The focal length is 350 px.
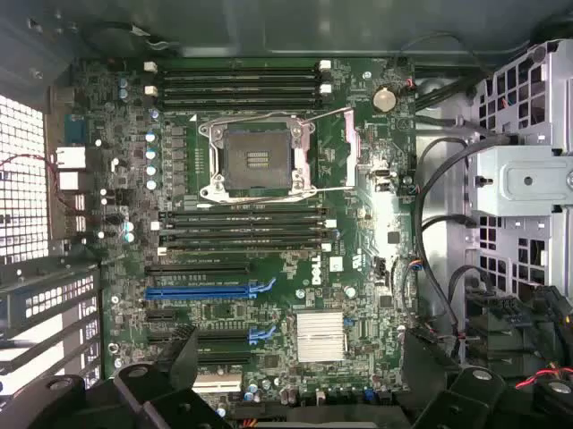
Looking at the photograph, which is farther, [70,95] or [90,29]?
[70,95]

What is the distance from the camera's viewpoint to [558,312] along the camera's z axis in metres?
0.23

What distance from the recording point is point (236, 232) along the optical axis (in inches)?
12.29

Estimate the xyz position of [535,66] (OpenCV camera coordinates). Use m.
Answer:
(0.183, -0.111, 0.255)

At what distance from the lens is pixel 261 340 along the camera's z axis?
0.32m

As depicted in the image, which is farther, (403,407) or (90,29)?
(403,407)

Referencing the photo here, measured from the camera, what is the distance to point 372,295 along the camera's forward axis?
0.32 metres

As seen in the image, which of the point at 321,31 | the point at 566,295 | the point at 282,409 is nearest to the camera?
the point at 566,295

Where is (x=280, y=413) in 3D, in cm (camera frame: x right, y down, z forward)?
(-0.4, 16.8, 30.0)

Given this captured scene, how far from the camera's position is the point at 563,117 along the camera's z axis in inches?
9.49

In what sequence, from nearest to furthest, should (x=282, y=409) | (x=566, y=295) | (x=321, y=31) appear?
(x=566, y=295) → (x=321, y=31) → (x=282, y=409)

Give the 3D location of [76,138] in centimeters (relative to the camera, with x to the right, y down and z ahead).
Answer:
(-17.9, -6.8, 29.9)

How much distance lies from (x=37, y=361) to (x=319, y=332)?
21.2 centimetres

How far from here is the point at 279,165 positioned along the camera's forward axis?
311 mm

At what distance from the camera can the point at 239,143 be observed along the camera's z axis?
30.9 centimetres

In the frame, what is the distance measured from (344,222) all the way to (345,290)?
0.06 metres

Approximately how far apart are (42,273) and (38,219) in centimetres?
4.1

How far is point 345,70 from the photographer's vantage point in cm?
31.2

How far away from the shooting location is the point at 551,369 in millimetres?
240

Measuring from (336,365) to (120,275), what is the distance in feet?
0.69

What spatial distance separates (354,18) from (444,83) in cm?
12.8

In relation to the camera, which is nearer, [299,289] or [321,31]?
[321,31]

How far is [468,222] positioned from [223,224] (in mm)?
229
